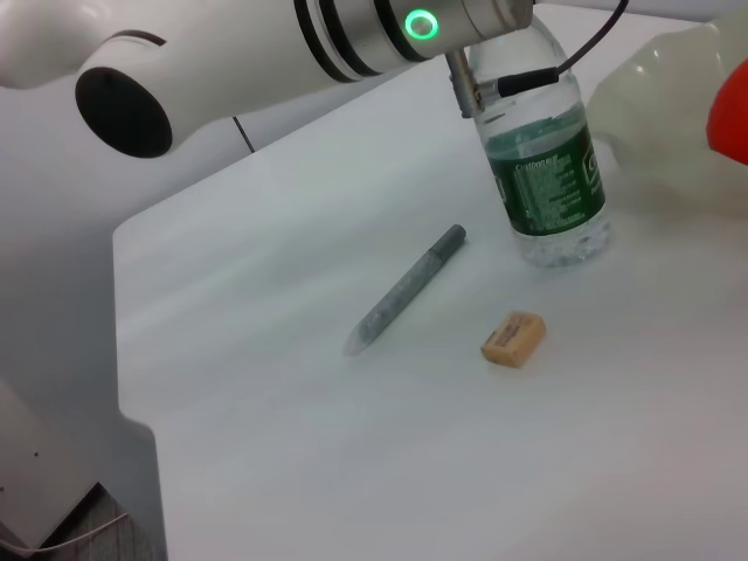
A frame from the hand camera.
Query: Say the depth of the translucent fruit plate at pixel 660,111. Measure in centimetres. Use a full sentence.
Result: The translucent fruit plate at pixel 660,111 lies at roughly 50.0 centimetres from the camera.
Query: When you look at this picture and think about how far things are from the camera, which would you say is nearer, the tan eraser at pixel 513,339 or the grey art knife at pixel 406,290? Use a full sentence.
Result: Looking at the tan eraser at pixel 513,339 and the grey art knife at pixel 406,290, the camera sits closer to the tan eraser.
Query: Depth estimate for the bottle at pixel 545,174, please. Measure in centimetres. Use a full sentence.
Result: The bottle at pixel 545,174 sits 40.1 centimetres from the camera.
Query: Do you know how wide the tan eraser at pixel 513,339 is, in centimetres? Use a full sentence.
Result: The estimated width of the tan eraser at pixel 513,339 is 2.4 centimetres.
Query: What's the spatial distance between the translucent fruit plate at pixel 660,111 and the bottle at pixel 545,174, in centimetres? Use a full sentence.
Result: Measured point to point, the translucent fruit plate at pixel 660,111 and the bottle at pixel 545,174 are 15.5 centimetres apart.
